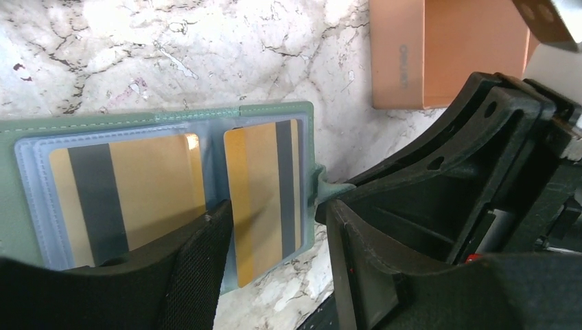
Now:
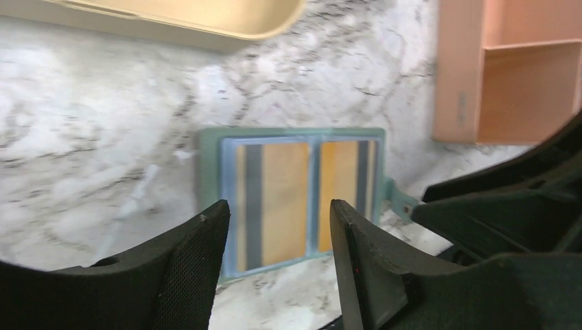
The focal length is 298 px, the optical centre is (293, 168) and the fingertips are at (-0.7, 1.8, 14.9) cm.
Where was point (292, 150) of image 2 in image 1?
[168, 146]
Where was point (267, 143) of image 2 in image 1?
[117, 140]
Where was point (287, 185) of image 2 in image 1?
[166, 198]
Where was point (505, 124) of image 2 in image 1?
[453, 82]
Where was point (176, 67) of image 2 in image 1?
out of view
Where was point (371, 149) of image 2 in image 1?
[295, 131]
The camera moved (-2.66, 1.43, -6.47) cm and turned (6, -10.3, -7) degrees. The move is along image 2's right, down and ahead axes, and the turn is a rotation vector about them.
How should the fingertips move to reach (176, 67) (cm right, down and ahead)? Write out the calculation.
In image 1: out of view, so can't triangulate
Estimated depth ≈ 17.0 cm
Right of the camera = (x − centre x) × depth / focal length = (176 − 293) × 17.0 / 298 = -6.7 cm
Down from the camera = (y − centre y) × depth / focal length = (67 − 168) × 17.0 / 298 = -5.8 cm
From the fingertips = (right, down, depth) − fingertips = (-6.7, -5.8, 17.0) − (-0.7, 1.8, 14.9) = (-6.0, -7.6, 2.1) cm
Between the fingers? no
